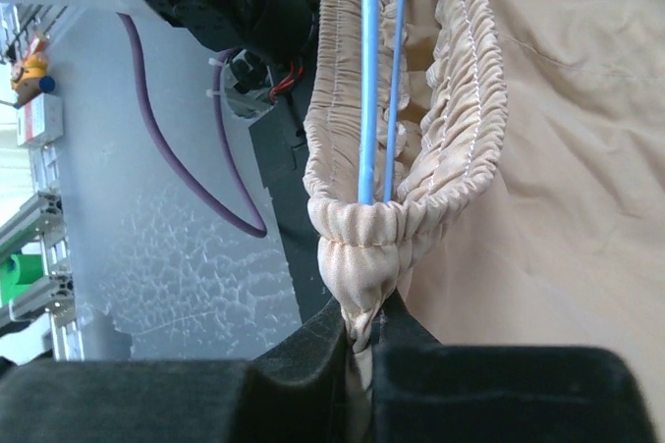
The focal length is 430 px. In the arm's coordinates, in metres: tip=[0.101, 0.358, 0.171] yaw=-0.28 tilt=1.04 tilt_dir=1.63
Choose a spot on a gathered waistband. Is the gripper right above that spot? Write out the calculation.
Gathered waistband: at (368, 247)
Where the gripper would land: (499, 278)
Error right in the image ≈ 0.023 m (measured parallel to the ground, though from here the point appears left of the landing spot)
Error up in the image ≈ 0.012 m
Image right, in the arm's axes = (cos(yaw), sin(yaw)) = (cos(-0.28), sin(-0.28)) = (0.961, -0.276)
Image up, in the arm's axes = (-sin(yaw), cos(yaw)) = (0.276, 0.961)
Move = error right × image right + error up × image up = 0.023 × (0.961, -0.276) + 0.012 × (0.276, 0.961) = (0.025, 0.005) m
Goal = tip + move = (0.101, 0.358) + (0.025, 0.005) = (0.126, 0.363) m
Length of the move = √(0.025² + 0.005²) = 0.025 m
Lined up (within 0.02 m)? 0.025 ≥ 0.02, so no
